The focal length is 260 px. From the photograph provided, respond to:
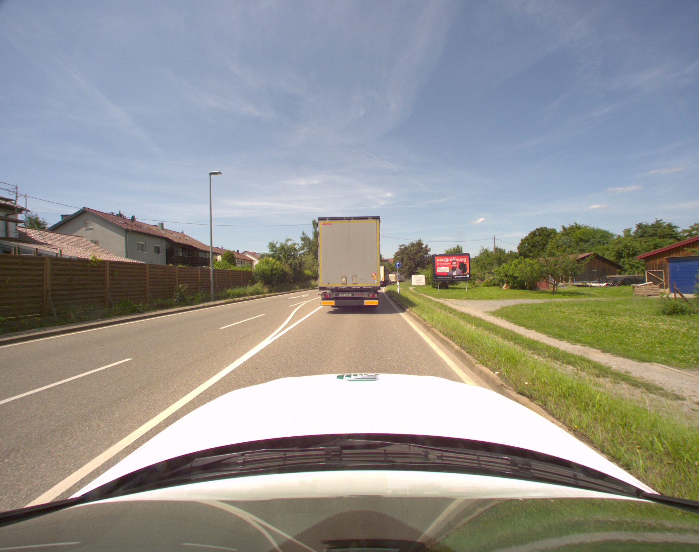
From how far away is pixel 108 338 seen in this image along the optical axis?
6857 millimetres

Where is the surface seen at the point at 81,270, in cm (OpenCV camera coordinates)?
(-962, -15, 921)

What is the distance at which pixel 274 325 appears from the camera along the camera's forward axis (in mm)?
8433

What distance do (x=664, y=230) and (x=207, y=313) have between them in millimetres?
71518

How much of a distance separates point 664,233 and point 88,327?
74610mm

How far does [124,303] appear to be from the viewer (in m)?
10.7

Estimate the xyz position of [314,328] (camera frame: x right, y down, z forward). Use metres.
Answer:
(-1.19, 1.59, 7.80)

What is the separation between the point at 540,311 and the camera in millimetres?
12017

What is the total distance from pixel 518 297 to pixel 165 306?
24784 millimetres

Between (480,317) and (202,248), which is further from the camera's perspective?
(202,248)

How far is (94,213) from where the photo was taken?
101 ft

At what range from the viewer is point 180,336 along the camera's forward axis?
22.8 ft

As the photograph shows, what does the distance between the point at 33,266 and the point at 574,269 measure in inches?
1278

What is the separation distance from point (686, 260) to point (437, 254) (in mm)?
20716

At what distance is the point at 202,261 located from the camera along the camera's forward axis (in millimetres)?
42798

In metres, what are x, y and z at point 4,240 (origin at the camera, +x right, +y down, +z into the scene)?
(-24.42, -2.36, 18.26)

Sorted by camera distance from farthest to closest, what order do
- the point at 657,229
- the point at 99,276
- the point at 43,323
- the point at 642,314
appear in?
the point at 657,229 → the point at 642,314 → the point at 99,276 → the point at 43,323

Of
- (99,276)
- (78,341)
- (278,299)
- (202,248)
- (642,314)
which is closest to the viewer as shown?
(78,341)

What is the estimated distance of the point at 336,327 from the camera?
7877mm

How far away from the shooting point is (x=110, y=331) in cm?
763

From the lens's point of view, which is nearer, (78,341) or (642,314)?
(78,341)

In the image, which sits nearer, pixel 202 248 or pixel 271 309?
pixel 271 309

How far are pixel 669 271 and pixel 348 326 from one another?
3332cm
